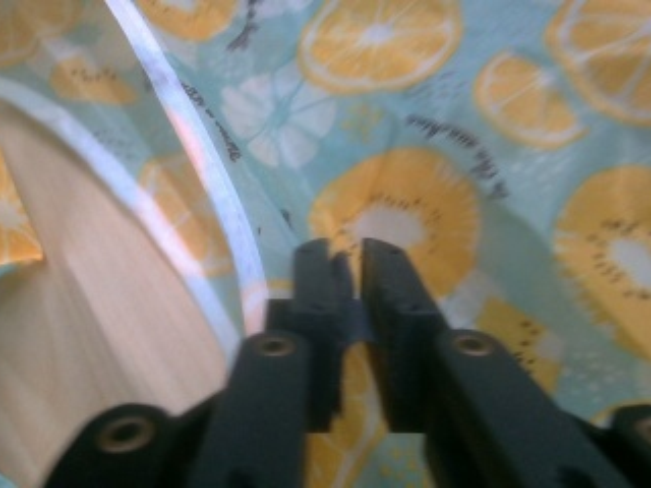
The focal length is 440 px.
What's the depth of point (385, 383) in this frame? 0.08 m
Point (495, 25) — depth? 0.14 m
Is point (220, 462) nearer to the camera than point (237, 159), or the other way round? point (220, 462)
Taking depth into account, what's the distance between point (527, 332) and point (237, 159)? 0.09 m
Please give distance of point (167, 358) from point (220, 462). 0.07 m
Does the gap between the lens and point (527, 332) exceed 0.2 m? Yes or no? no
